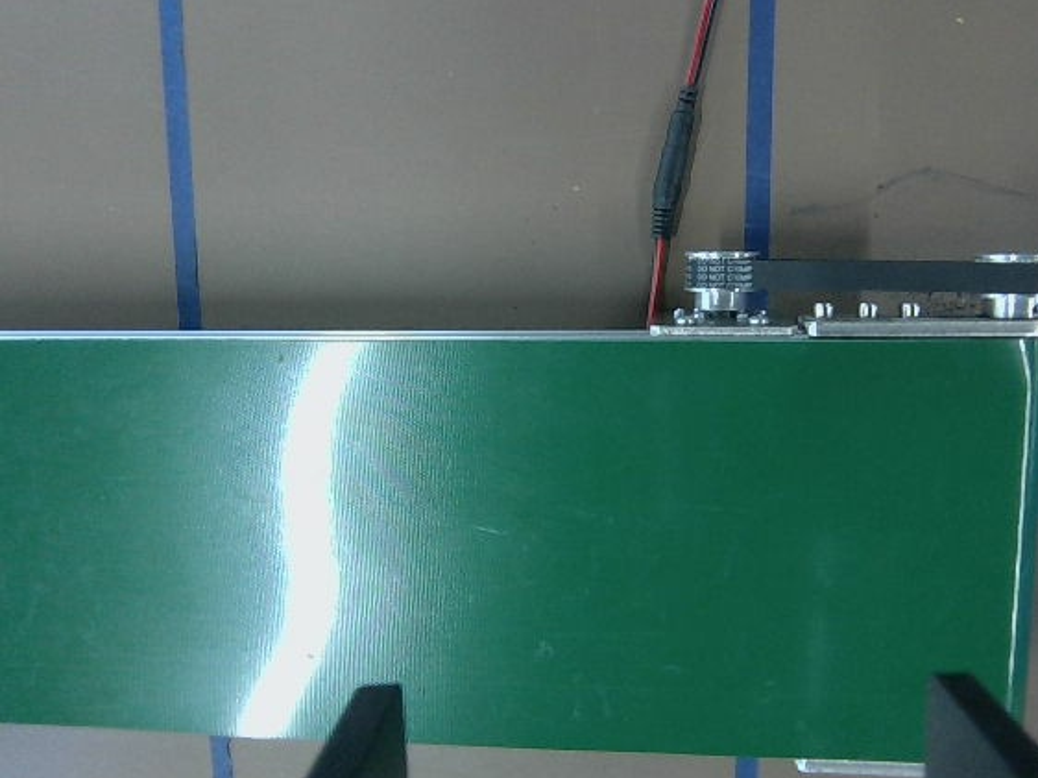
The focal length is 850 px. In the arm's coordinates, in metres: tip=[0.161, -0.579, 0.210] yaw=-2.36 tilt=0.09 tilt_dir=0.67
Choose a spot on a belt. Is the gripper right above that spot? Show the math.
Belt: pixel (518, 549)
Where the gripper would land: (668, 519)
Offset right in the picture ≈ -0.053 m
Offset up in the picture ≈ -0.011 m
Picture right, in the arm's axes = (cos(yaw), sin(yaw)) = (cos(-2.36), sin(-2.36)) = (-0.710, -0.704)
Picture up, in the arm's axes = (-sin(yaw), cos(yaw)) = (0.704, -0.710)
Move = offset right · picture right + offset up · picture up = -0.053 · (-0.710, -0.704) + (-0.011) · (0.704, -0.710) = (0.030, 0.045) m
Goal = tip + move = (0.161, -0.579) + (0.030, 0.045) = (0.191, -0.534) m
Distance to move = √(0.030² + 0.045²) = 0.054 m
Lined up (within 0.02 m)? 0.054 ≥ 0.02, so no
